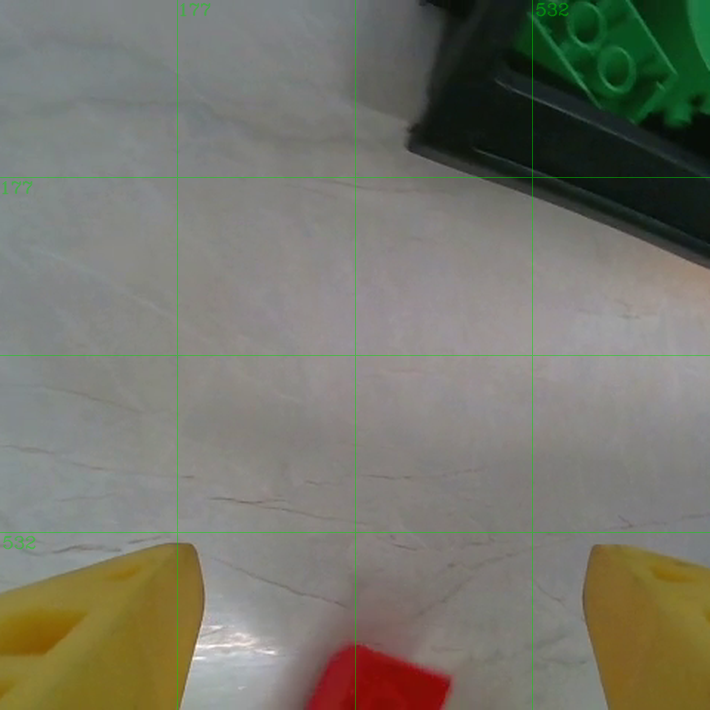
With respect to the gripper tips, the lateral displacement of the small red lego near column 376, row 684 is 0.5 cm left.
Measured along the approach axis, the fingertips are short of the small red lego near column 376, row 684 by 4.7 cm.
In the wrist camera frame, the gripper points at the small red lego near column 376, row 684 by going down.
